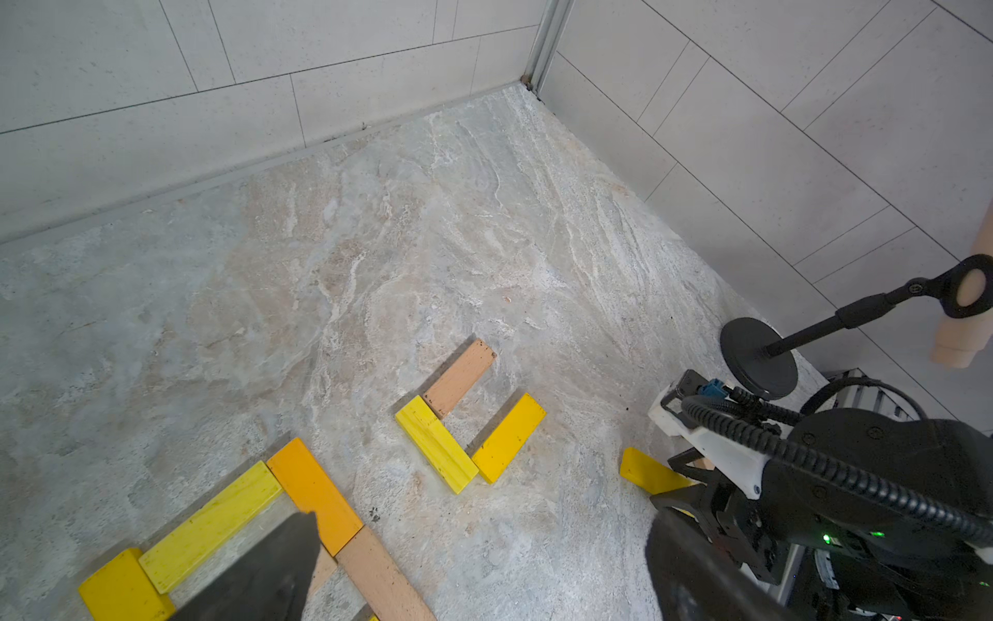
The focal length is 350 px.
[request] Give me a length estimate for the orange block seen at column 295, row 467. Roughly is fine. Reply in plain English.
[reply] In the real world, the longest dimension of the orange block seen at column 295, row 467 is about 9 centimetres.
